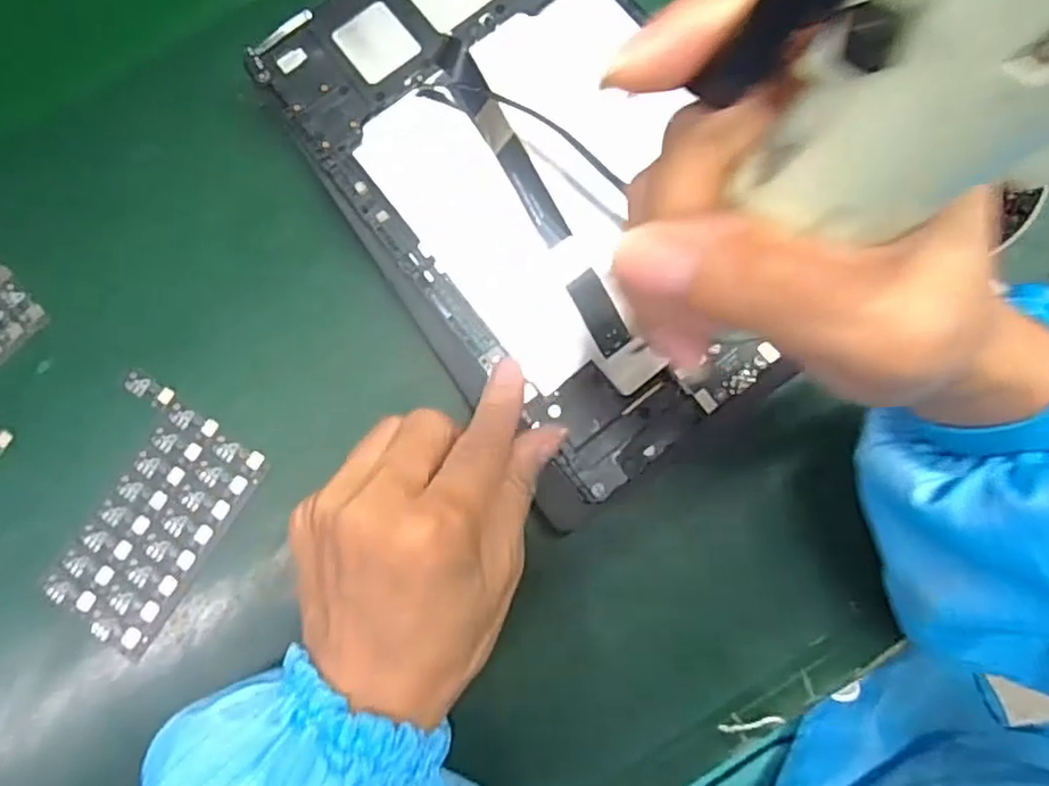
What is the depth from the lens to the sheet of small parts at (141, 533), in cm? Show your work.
Edge pixels: (202, 415), (71, 611)
Real span parallel to the image plane ≈ 9.9 cm
Span in the image = √((202 - 71)² + (611 - 415)²) = 236 px
Focal length ≈ 710 px
Distance from the camera = focal length × real span / span in the image = 710 × 9.9 / 236 = 29.8 cm
